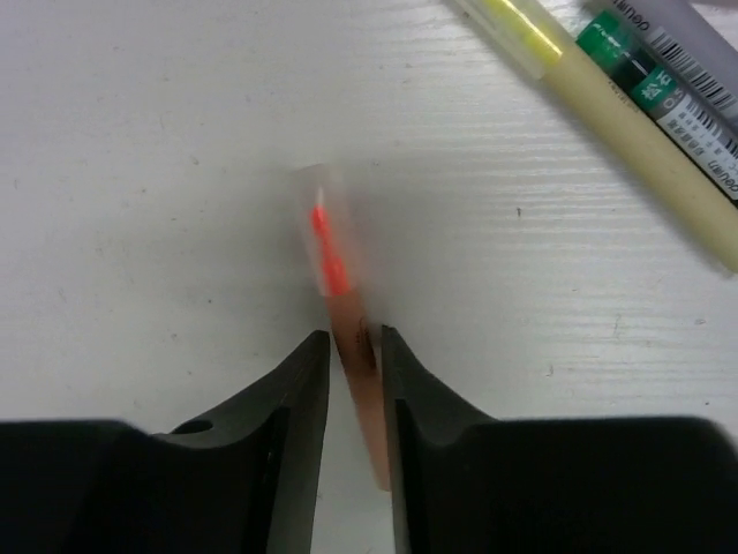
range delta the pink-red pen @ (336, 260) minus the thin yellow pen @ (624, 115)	0.034 m.
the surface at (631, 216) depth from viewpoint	0.128 m.
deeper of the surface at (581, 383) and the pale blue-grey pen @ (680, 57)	The surface at (581, 383).
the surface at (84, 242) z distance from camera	0.158 m.
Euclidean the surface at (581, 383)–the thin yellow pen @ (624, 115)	0.082 m.
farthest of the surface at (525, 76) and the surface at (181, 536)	The surface at (525, 76).
